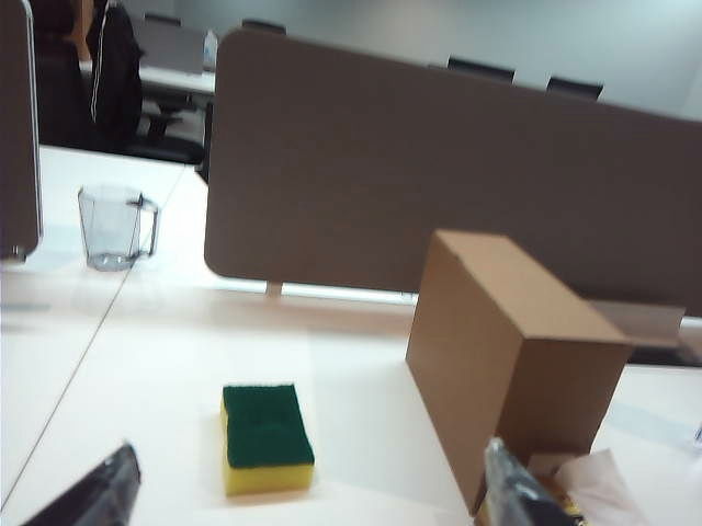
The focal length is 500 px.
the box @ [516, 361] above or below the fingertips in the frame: above
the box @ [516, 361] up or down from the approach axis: down
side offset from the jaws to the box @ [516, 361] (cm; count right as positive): 12.2
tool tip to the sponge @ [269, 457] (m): 0.336
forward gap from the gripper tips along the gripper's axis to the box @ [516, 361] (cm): 22.5
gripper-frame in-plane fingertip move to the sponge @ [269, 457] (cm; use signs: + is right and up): [-6.6, -25.3]
